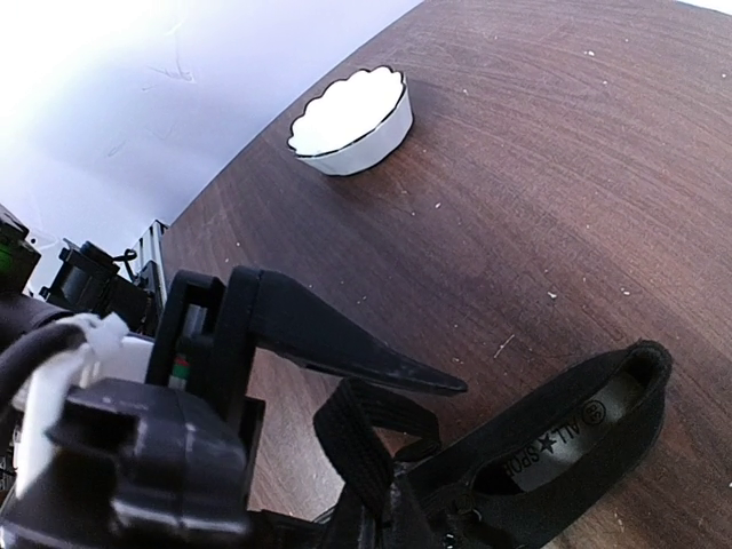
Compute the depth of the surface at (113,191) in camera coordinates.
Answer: 53.6 centimetres
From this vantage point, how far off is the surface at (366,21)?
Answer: 55.2 centimetres
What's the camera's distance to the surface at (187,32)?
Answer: 45.7 centimetres
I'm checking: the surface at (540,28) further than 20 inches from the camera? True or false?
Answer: false
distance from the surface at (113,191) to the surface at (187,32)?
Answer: 28.1 centimetres
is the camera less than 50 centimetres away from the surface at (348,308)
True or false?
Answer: true
